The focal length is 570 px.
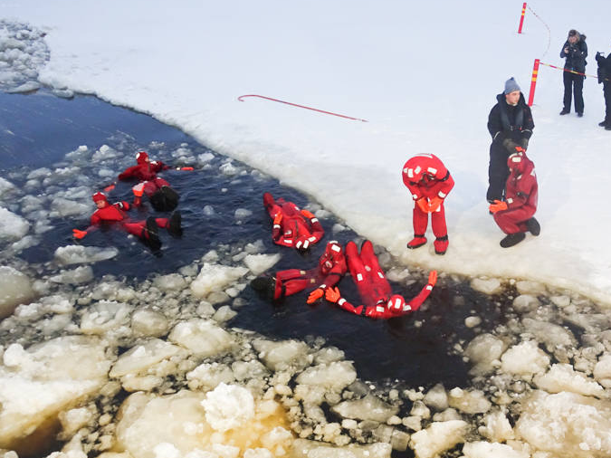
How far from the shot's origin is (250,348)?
4.99 metres

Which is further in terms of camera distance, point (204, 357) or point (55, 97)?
point (55, 97)

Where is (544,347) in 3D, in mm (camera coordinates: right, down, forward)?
(2033, 1006, 4651)

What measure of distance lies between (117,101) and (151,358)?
7494 mm

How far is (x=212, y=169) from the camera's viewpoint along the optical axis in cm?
834

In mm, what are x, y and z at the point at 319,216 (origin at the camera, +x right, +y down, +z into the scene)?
(185, -147, 6922)

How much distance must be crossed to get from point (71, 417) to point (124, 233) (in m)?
2.80

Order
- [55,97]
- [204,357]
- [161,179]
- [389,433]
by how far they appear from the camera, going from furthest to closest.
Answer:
1. [55,97]
2. [161,179]
3. [204,357]
4. [389,433]

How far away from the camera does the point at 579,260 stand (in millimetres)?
5590

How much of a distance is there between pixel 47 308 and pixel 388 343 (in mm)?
3233

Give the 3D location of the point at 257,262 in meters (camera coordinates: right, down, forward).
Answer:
(-0.49, 0.36, 6.09)

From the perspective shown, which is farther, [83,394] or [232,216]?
[232,216]

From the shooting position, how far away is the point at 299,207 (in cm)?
723

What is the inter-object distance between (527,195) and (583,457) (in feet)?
9.15

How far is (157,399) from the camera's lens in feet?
14.7

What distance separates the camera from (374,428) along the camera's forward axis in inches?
163

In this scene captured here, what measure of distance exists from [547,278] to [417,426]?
2259mm

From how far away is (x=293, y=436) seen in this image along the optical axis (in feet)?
13.6

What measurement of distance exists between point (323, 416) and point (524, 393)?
5.14 feet

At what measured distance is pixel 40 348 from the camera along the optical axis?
5092 mm

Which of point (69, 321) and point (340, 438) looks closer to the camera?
point (340, 438)

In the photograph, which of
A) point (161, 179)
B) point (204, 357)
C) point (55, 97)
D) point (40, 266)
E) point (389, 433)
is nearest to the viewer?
point (389, 433)

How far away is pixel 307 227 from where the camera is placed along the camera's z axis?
642 cm
